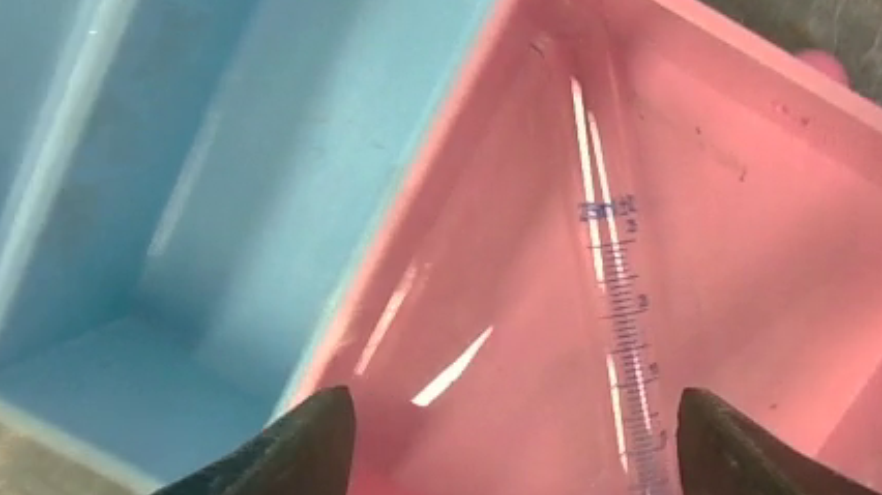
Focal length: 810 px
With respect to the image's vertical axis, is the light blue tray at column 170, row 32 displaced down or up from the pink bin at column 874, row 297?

Up.

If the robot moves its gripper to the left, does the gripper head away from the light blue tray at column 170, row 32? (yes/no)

No.

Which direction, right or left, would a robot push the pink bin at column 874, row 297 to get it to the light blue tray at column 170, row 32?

Left.

